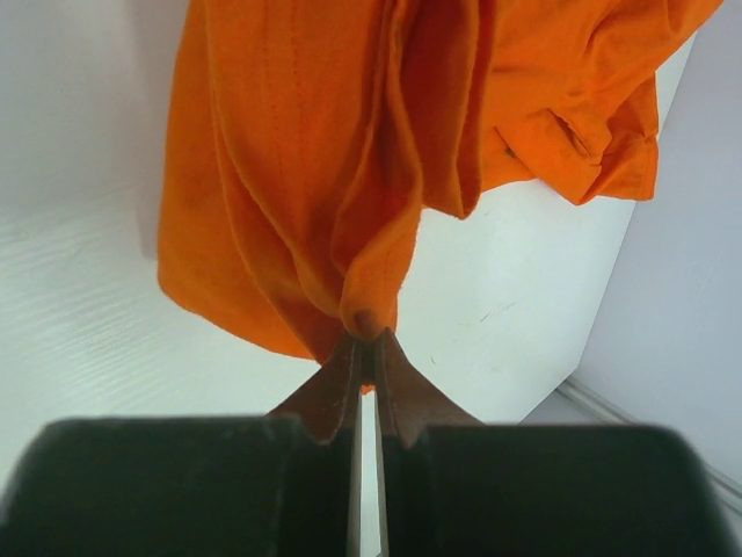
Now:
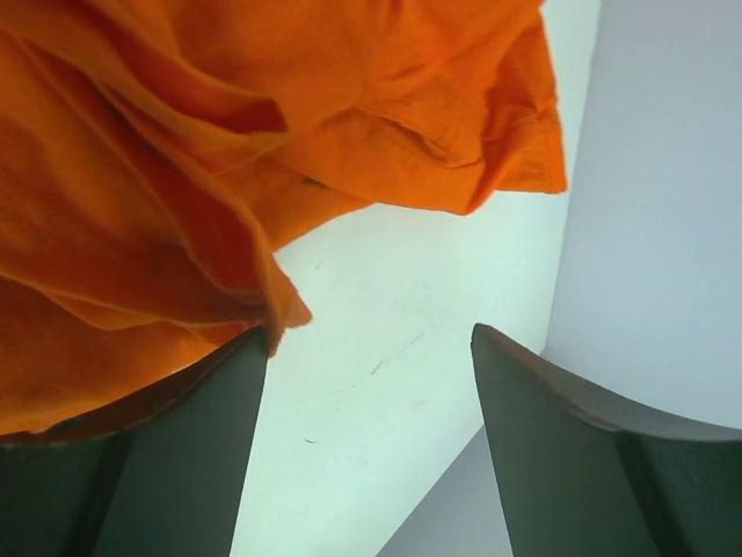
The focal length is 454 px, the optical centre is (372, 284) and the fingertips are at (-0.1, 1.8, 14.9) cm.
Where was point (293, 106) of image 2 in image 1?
[521, 98]
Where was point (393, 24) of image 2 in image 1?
[584, 61]
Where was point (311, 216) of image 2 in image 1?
[500, 177]
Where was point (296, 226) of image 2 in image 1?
[493, 179]
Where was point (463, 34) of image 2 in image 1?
[612, 75]
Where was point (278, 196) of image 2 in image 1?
[490, 157]
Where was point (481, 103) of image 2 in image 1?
[605, 126]
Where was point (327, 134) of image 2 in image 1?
[528, 122]
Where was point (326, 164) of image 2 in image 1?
[522, 141]
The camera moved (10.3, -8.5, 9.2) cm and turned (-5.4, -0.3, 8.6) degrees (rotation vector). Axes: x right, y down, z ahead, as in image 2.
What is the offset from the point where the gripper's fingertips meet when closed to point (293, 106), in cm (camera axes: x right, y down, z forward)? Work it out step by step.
Match in image 1: (521, 98)
Lens distortion: small
Without the rotation = (521, 98) rotated by (5.4, 0.3, -8.6) degrees = (496, 24)
Parallax in x = 496 - 293 = 203 px
Pixels from centre = 496 - 372 = 124 px
Depth = (focal length · move right - pixels from centre · move ahead) / parallax = (454 · 10.3 - 124 · 9.2) / 203 = (4676.2 - 1140.8) / 203 = 3535.4 / 203 = 17.4 cm
Right of the camera = (x - centre x) · depth / focal length = (293 - 372) · 17.4 / 454 = -3.0 cm
Down from the camera = (y - centre y) · depth / focal length = (106 - 284) · 17.4 / 454 = -6.8 cm
From the fingertips = (right, down, depth) - fingertips = (-3.0, -6.8, 17.4) - (-0.1, 1.8, 14.9) = (-2.9, -8.6, 2.5) cm
Between the fingers? no
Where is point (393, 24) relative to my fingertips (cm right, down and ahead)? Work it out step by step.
Match in image 1: (584, 61)
Lens distortion: small
Without the rotation = (584, 61) rotated by (5.4, 0.3, -8.6) degrees = (558, -27)
Parallax in x = 558 - 393 = 165 px
Pixels from centre = 558 - 372 = 186 px
Depth = (focal length · move right - pixels from centre · move ahead) / parallax = (454 · 10.3 - 186 · 9.2) / 165 = (4676.2 - 1711.2) / 165 = 2965 / 165 = 18.0 cm
Right of the camera = (x - centre x) · depth / focal length = (393 - 372) · 18.0 / 454 = 0.8 cm
Down from the camera = (y - centre y) · depth / focal length = (24 - 284) · 18.0 / 454 = -10.3 cm
From the fingertips = (right, down, depth) - fingertips = (0.8, -10.3, 18.0) - (-0.1, 1.8, 14.9) = (0.9, -12.1, 3.1) cm
Between the fingers? no
